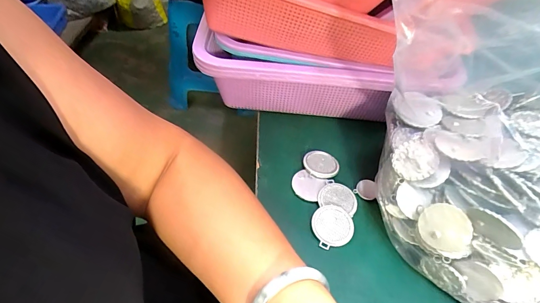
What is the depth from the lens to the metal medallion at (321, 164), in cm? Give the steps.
Edge pixels: (302, 164), (339, 164)
Actual span across the line of sight ≈ 4.1 cm
Apparent span = 339 − 302 = 37 px
Focal length ≈ 320 px
Depth = focal length × actual span ÷ apparent span = 320 × 4.1 ÷ 37 = 35.5 cm
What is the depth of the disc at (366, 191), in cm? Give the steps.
Edge pixels: (353, 190), (377, 189)
Actual span across the line of sight ≈ 2.5 cm
Apparent span = √((377 − 353)² + (190 − 189)²) = 24 px
Depth = focal length × actual span ÷ apparent span = 320 × 2.5 ÷ 24 = 33.3 cm
